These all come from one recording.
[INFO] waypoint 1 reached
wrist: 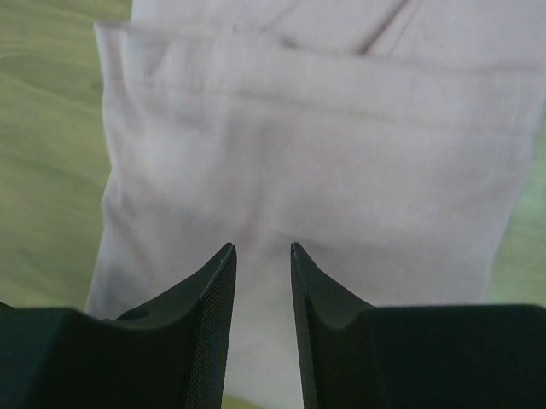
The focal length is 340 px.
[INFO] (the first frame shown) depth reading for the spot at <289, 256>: 21.0 centimeters
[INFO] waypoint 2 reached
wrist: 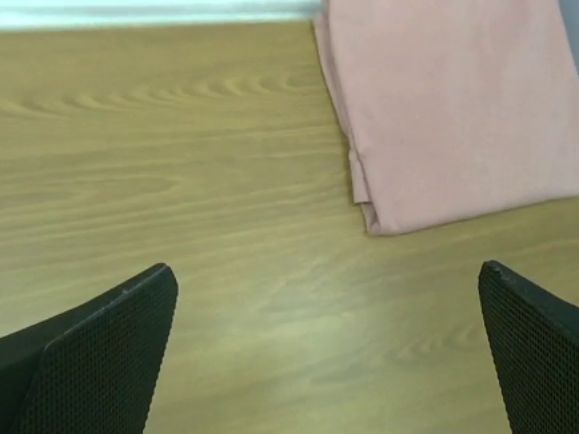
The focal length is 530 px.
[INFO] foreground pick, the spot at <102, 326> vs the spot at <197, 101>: The spot at <102, 326>
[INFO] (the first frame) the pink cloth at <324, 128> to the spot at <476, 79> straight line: 8.1 centimeters
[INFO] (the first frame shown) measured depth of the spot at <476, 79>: 17.1 centimeters
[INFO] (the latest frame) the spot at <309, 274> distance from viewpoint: 40.8 centimeters
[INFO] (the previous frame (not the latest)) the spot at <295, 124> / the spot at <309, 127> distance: 0.8 centimeters
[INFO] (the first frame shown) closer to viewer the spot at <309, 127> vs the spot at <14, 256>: The spot at <309, 127>
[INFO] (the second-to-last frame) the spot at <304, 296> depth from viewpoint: 9.1 centimeters
